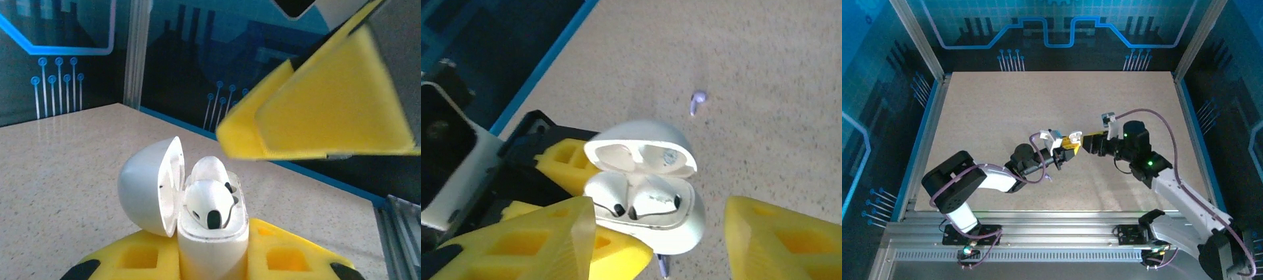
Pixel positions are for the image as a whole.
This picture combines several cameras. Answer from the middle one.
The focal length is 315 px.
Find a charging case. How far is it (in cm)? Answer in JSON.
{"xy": [673, 224], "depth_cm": 10.2}
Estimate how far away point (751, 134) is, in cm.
33.5
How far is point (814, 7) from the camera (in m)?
0.379
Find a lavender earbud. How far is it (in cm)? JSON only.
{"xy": [697, 101], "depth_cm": 39.6}
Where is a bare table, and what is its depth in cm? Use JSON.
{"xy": [797, 20], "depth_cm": 38.2}
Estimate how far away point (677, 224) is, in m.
0.102
